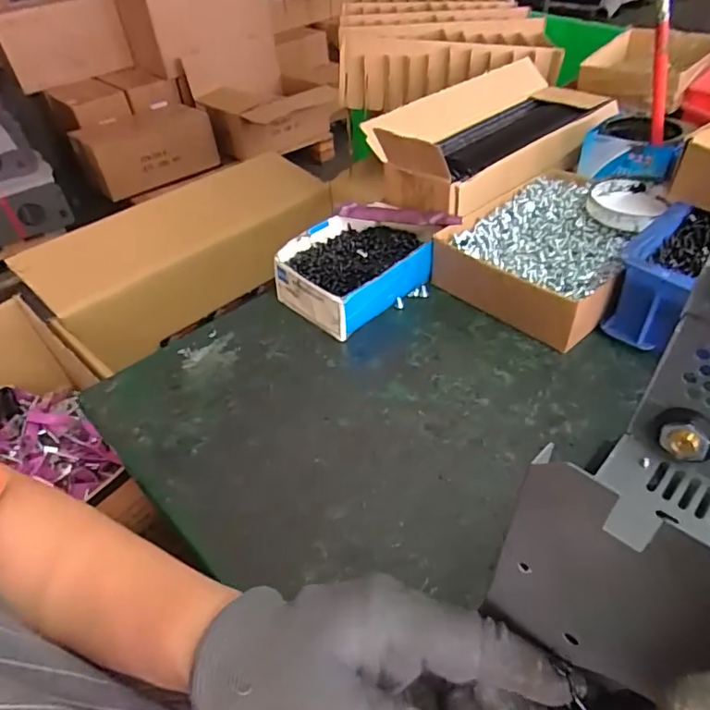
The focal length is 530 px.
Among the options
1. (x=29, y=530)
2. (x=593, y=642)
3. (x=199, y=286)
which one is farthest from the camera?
(x=199, y=286)

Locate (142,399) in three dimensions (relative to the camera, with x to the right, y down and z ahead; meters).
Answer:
(-0.182, 0.038, 0.451)

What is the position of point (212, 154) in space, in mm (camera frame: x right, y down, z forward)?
(-623, -873, 2297)

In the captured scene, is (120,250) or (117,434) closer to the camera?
(117,434)

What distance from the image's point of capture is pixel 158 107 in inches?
90.01

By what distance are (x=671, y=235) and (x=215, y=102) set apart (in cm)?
221.2

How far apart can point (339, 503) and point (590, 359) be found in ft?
0.838

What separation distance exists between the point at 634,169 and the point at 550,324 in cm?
22.1

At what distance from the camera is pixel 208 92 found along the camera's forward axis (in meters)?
2.276

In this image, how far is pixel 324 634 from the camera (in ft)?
0.675

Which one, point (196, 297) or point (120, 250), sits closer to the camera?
point (120, 250)

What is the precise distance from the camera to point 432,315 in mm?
517

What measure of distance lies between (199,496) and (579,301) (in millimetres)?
334

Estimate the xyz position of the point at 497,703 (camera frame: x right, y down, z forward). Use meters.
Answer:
(0.056, 0.136, 0.205)

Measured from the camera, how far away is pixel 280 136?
231.8cm

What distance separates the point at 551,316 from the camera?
1.480ft

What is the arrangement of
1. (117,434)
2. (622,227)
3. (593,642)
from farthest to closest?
(622,227) → (117,434) → (593,642)

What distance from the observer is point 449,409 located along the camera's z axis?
0.427m

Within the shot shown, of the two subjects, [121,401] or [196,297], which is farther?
[196,297]

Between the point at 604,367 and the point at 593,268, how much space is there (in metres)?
0.106

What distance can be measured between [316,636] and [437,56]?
0.772m

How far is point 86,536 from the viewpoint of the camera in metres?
0.284

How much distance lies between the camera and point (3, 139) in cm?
187.8
